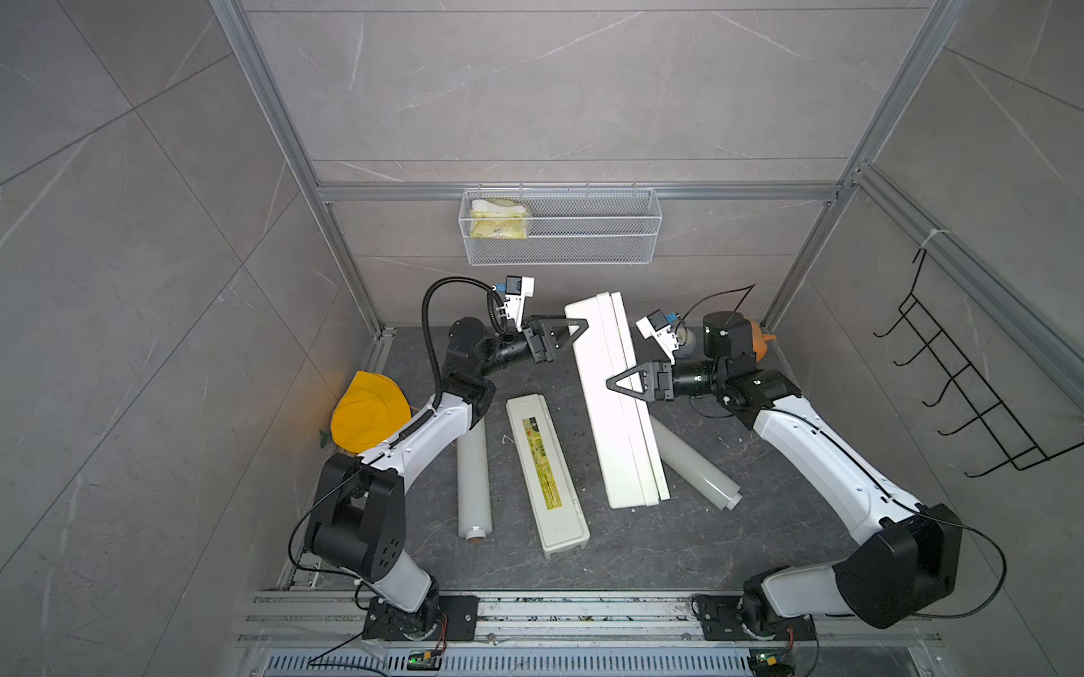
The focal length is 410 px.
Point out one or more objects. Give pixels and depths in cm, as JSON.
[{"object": "closed white wrap dispenser", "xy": [560, 520], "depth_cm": 79.2}, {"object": "yellow wipes packet", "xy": [490, 219], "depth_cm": 88.6}, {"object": "aluminium base rail", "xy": [291, 634], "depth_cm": 73.7}, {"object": "black wire hook rack", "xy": [1021, 453], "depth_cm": 58.8}]
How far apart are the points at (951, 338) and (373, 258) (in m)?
1.242
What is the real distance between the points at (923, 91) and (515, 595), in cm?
121.8
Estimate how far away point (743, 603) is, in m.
0.681
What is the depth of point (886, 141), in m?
0.838
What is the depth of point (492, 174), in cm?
91.1
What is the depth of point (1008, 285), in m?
0.620
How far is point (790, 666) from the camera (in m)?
0.711
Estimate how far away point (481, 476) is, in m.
0.885
